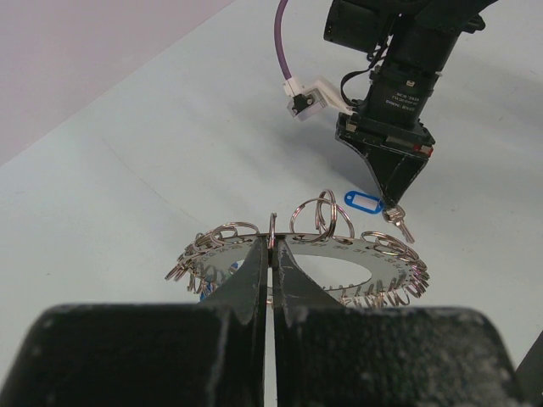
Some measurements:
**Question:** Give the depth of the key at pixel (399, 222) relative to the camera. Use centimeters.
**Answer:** 39.6 cm

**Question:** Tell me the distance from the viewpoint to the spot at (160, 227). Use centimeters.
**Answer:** 43.7 cm

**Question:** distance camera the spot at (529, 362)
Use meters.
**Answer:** 0.317 m

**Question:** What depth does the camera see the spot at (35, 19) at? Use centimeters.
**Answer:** 45.8 cm

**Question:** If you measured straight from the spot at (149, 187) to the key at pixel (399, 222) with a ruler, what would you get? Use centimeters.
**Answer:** 33.8 cm

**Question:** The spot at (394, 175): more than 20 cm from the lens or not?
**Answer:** yes

